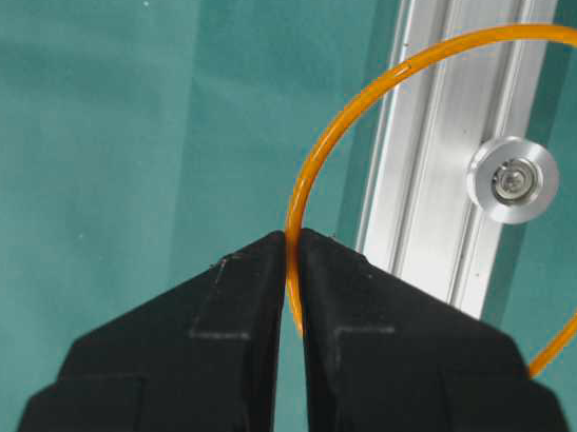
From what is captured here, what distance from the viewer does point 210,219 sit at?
330mm

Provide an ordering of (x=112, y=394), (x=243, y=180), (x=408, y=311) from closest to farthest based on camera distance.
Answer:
(x=112, y=394), (x=408, y=311), (x=243, y=180)

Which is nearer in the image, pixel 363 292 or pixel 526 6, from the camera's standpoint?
pixel 363 292

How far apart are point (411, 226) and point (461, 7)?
9.4 cm

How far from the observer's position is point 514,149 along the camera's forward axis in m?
0.253

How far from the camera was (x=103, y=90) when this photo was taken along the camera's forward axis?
0.309 meters

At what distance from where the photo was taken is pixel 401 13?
0.288 m

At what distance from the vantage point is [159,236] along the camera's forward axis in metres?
0.333

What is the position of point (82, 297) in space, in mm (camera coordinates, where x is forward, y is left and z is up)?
(343, 103, -41)

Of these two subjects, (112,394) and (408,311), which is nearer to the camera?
(112,394)

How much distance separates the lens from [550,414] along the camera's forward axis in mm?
71

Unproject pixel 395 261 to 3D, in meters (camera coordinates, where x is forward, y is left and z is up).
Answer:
(0.310, -0.048, -0.021)

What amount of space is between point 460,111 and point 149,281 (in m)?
0.170

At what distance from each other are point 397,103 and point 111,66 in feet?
0.418

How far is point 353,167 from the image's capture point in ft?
1.060

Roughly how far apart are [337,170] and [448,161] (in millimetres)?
54

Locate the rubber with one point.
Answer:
[378, 85]

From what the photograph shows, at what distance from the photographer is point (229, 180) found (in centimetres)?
32.4
